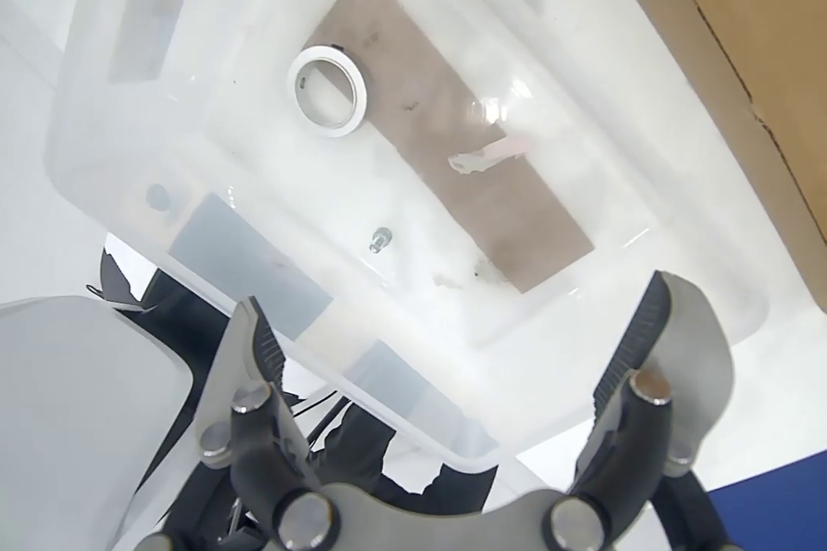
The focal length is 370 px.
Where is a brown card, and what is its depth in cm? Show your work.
Location: (540, 234)
Edges: (336, 1), (561, 269)
Apparent size = √((561 − 336)² + (269 − 1)²) = 350 px
True size ≈ 21.8 cm
Distance = focal length × true size ÷ apparent size = 370 × 21.8 ÷ 350 = 23.0 cm
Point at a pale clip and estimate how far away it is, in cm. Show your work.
Location: (486, 157)
Edges: (454, 168), (527, 141)
Apparent size = √((527 − 454)² + (168 − 141)²) = 78 px
True size ≈ 4.7 cm
Distance = focal length × true size ÷ apparent size = 370 × 4.7 ÷ 78 = 22.3 cm
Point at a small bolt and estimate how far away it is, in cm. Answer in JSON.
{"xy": [379, 240], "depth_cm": 26.1}
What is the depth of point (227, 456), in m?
0.080
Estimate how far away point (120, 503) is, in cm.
24.6
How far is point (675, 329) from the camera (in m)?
0.086
